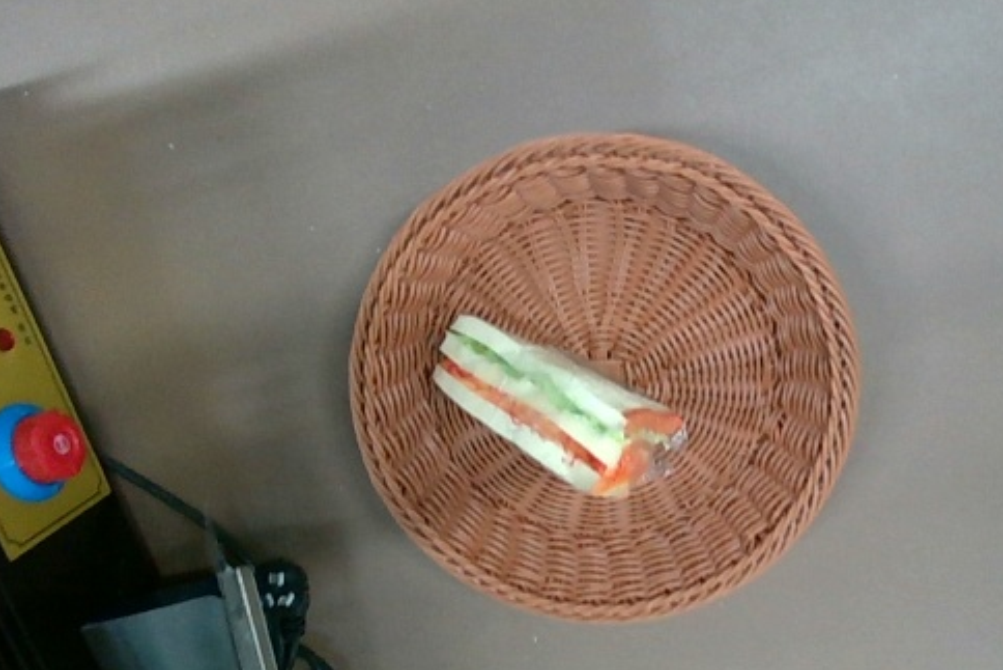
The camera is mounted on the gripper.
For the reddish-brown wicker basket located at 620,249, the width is 29.5 cm.
